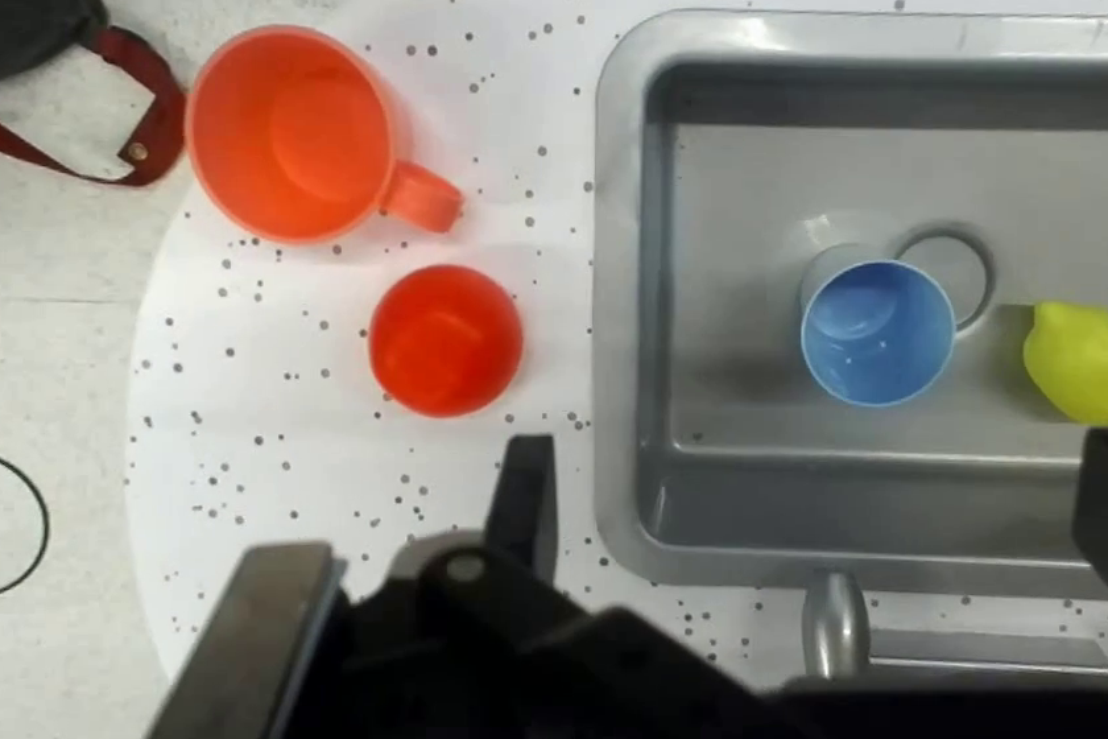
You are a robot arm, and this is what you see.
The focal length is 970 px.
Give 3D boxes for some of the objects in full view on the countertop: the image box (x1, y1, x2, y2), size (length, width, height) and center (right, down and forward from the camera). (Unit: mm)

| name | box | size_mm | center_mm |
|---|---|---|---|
| red cup | [368, 265, 524, 417] | [43, 41, 34] | [-31, -11, 305] |
| red cup | [186, 26, 463, 243] | [65, 60, 43] | [-63, -69, 293] |

